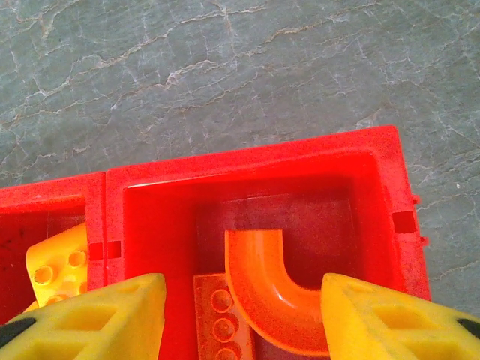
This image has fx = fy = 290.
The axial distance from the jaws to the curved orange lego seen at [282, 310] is 1.5 in.
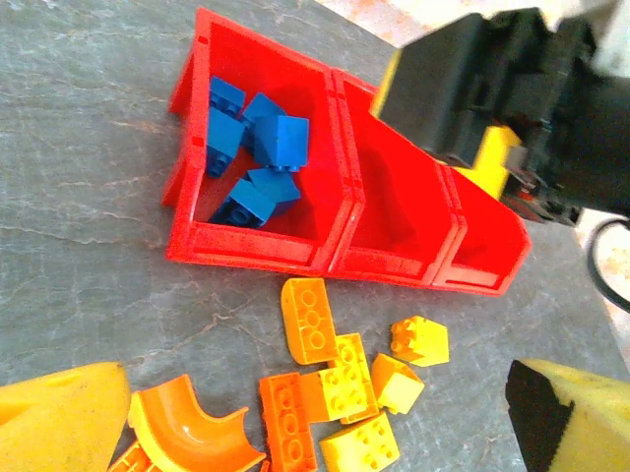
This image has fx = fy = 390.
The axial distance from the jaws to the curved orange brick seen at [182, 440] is 2.9 in.
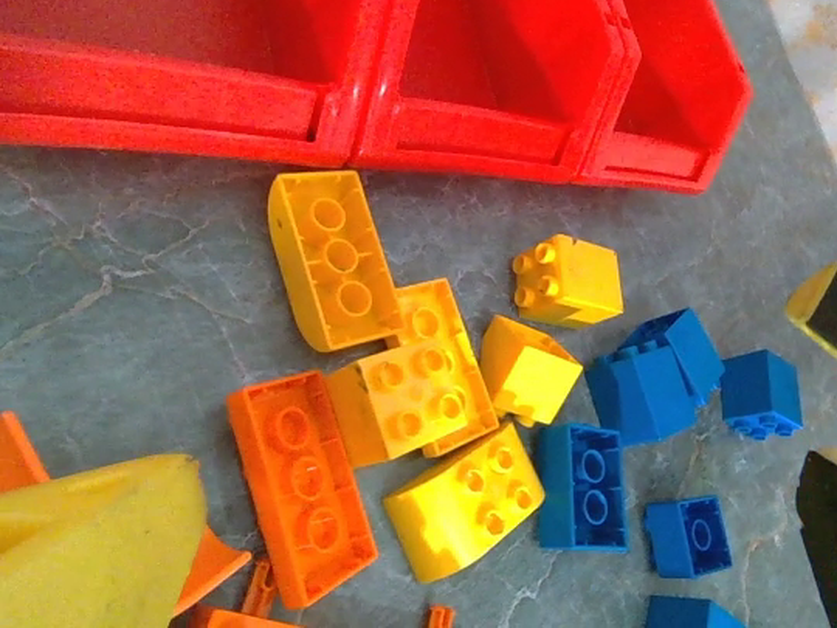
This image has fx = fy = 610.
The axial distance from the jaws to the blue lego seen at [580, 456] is 4.8 in.
